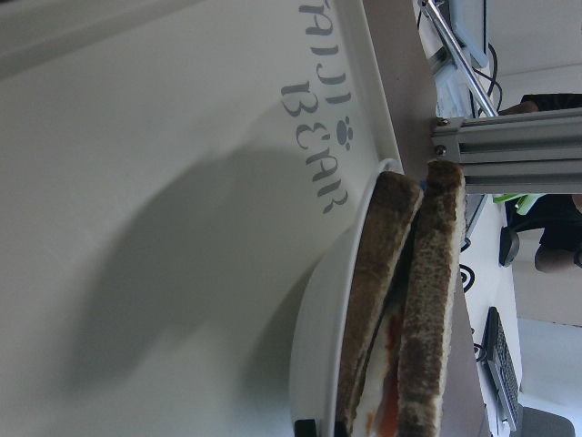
Along the viewing direction, how far away is point (446,33) in inches? Format: JSON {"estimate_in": 23.5}
Along the viewing direction, how far away is point (344,327) in inches? Format: JSON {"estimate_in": 5.4}
Along the viewing direction, how far away is point (348,102) in inches? Format: JSON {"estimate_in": 10.1}
Along the viewing direction, how far away is point (119,410) in inches? Format: JSON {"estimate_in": 5.6}
Along the viewing direction, how far away is point (147,364) in inches? Format: JSON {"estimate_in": 6.0}
Along the viewing direction, how far away is point (485,53) in inches? Format: JSON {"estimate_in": 32.4}
Give me the depth of point (497,157). Answer in inches. Format: JSON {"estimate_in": 13.7}
